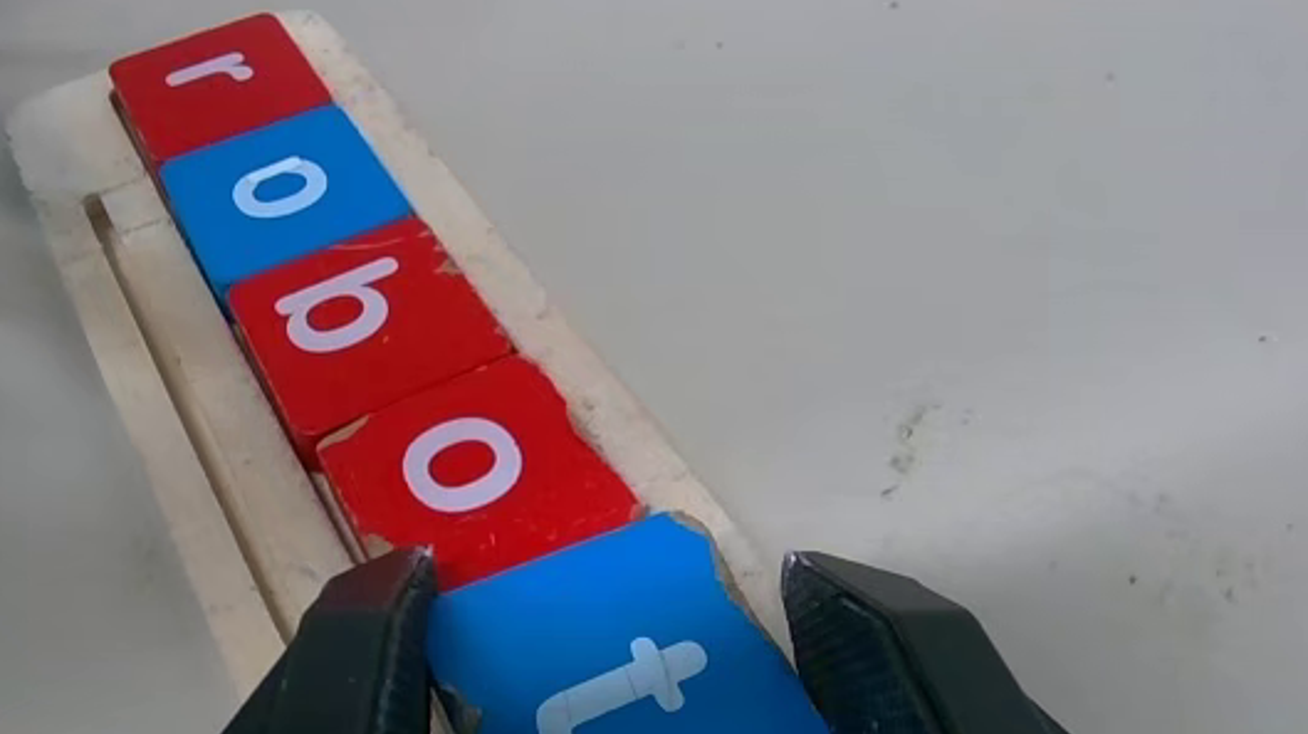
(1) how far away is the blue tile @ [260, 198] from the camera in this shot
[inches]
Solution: Approximately 6 in.
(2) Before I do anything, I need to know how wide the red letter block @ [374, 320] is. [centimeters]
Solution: Approximately 3 cm.
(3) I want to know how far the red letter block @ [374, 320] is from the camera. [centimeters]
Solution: Approximately 13 cm.
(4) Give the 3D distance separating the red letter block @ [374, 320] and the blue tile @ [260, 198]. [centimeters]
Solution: Approximately 3 cm.
